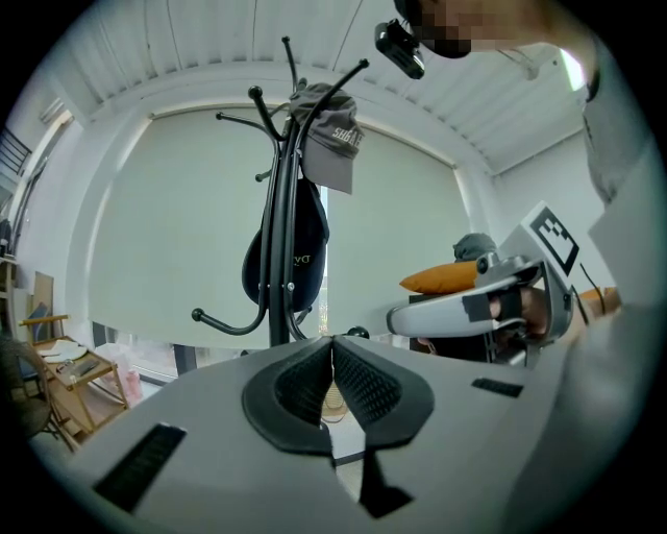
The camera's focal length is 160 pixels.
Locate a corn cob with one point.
Not in the image.
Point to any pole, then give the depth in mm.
(276, 261), 221 mm
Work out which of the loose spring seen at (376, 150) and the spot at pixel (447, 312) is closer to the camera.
Can't see any loose spring.
